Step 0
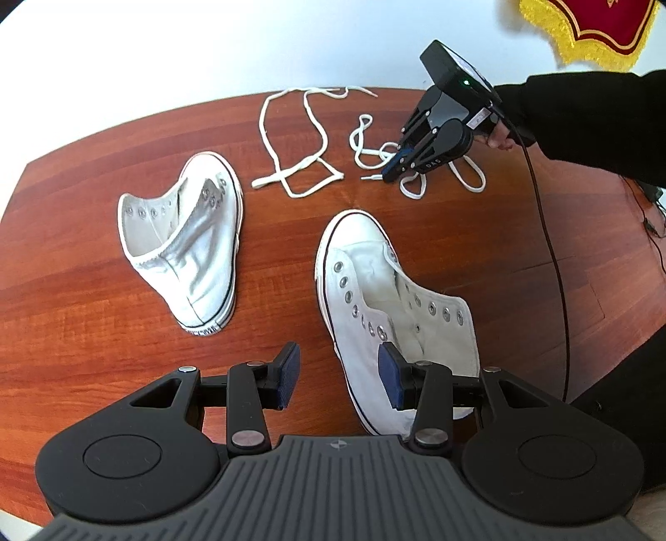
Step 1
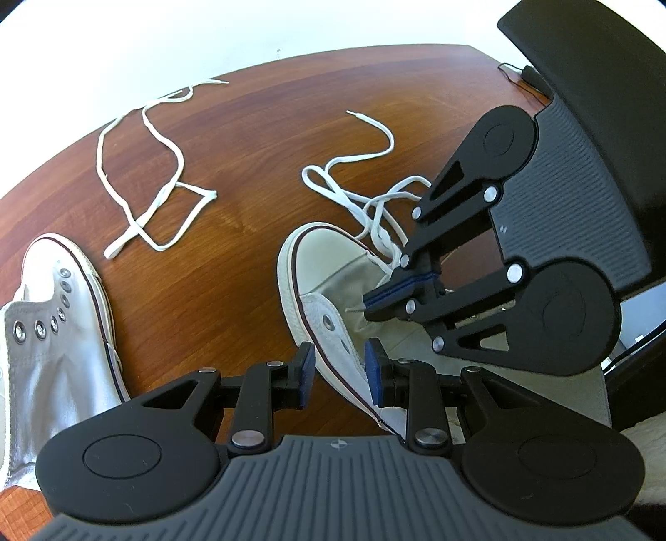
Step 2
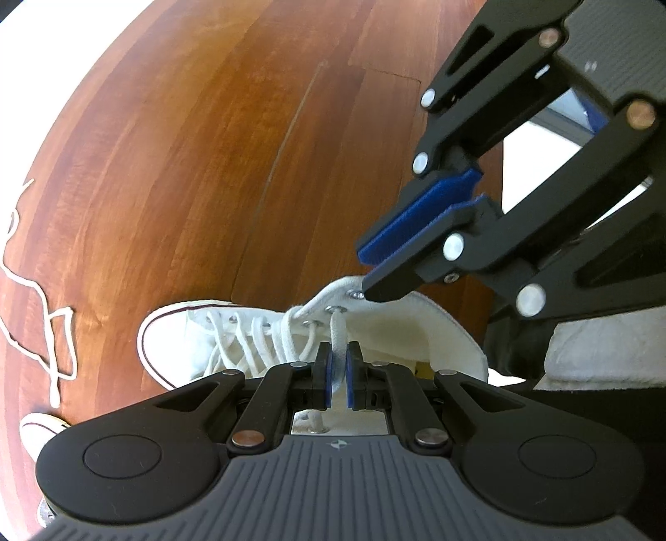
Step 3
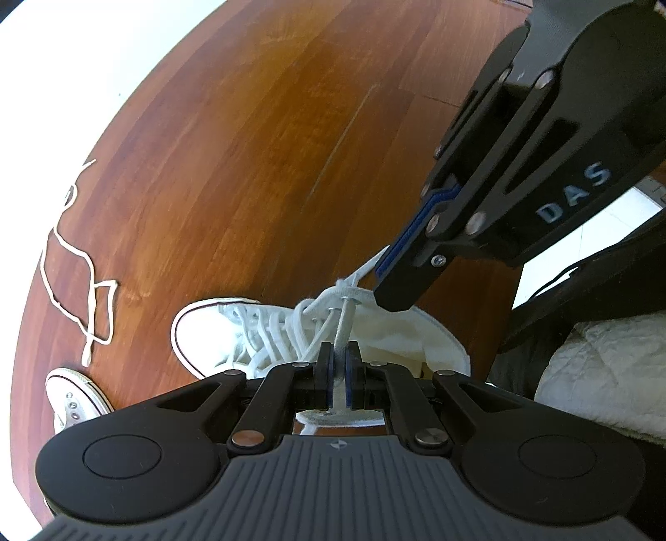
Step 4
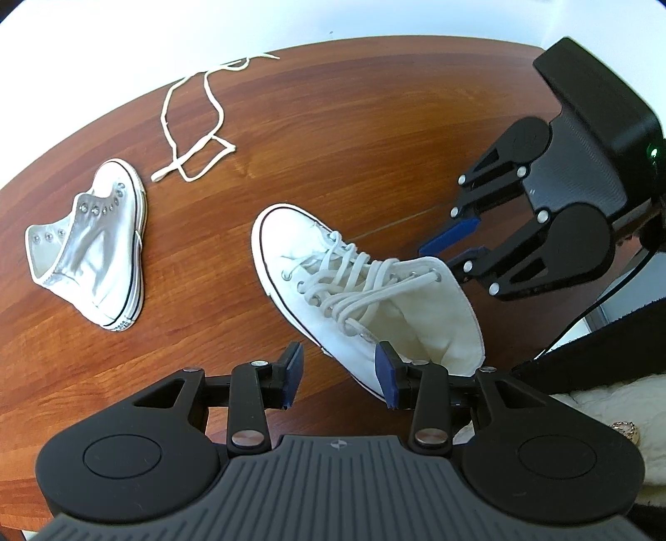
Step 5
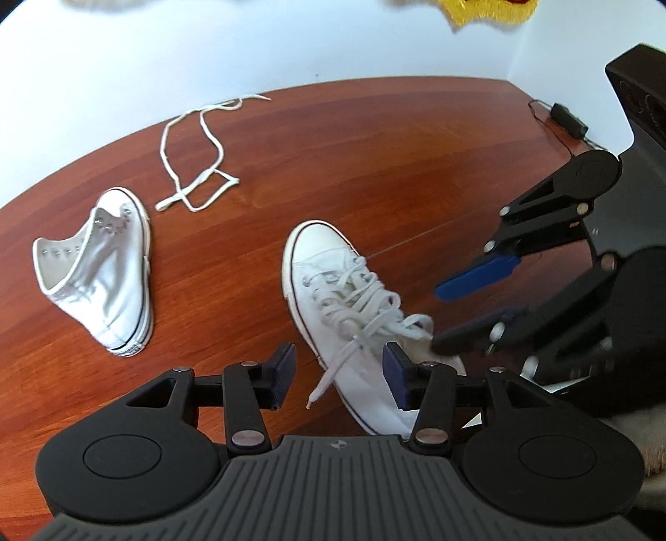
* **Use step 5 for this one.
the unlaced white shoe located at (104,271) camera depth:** 9.1 in.
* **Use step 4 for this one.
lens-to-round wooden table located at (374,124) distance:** 17.1 in.
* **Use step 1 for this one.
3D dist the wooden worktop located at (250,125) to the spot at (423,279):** 12.9 in.
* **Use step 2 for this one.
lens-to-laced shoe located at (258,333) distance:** 6.9 in.
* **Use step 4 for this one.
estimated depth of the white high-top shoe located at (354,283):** 9.7 in.
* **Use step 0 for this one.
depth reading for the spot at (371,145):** 19.1 in.
